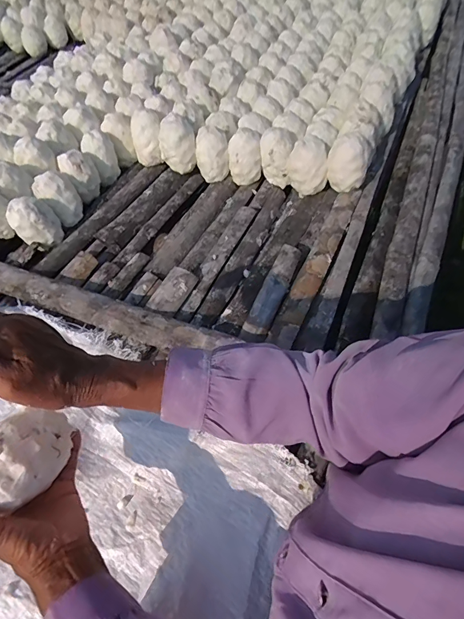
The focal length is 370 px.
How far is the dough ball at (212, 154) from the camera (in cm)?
84.4
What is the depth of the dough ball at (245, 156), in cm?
84.1
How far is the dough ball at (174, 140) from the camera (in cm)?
84.2
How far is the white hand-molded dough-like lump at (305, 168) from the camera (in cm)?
80.2
